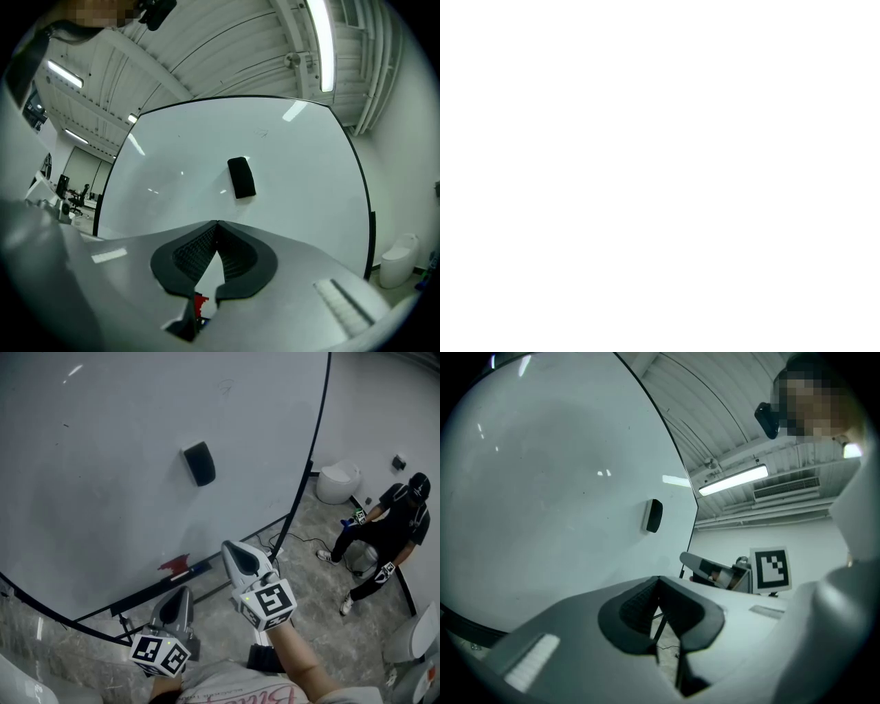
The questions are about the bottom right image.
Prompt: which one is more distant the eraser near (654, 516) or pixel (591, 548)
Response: eraser near (654, 516)

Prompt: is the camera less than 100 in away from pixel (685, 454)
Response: Yes.

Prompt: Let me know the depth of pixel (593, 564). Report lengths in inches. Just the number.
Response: 8.1

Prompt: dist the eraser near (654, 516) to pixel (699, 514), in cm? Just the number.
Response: 284.4

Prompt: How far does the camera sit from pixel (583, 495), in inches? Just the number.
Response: 7.1

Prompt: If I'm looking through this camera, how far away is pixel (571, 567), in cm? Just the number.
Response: 16.5

